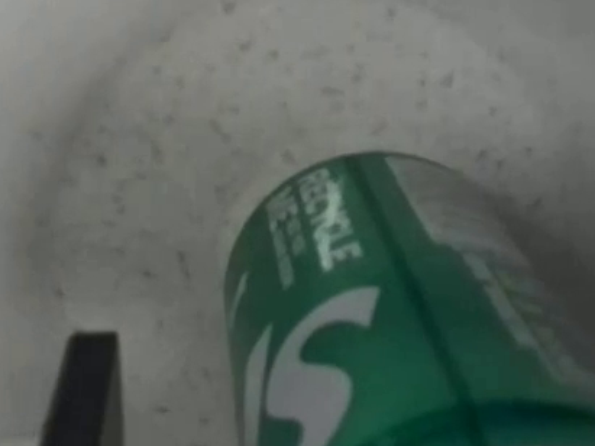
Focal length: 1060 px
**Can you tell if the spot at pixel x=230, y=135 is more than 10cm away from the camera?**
yes

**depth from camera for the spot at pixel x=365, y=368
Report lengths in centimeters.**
13.1cm

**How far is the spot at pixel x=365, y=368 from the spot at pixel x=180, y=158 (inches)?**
3.4in

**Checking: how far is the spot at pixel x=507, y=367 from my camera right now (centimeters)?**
12.7cm

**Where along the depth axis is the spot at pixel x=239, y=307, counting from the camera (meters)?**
0.180m

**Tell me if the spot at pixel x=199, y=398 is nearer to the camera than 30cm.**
yes

